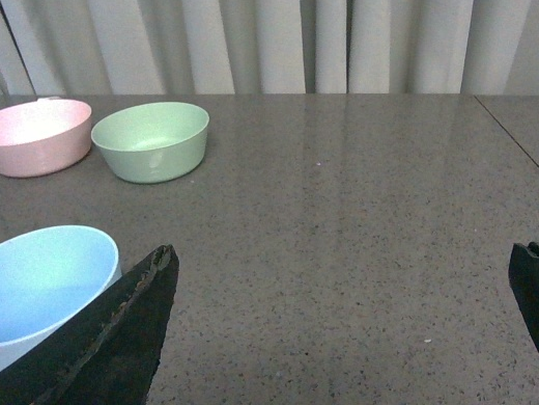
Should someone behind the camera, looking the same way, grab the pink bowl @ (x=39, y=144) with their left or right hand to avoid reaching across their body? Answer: Left.
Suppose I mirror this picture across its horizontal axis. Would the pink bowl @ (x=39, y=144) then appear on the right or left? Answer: Left.
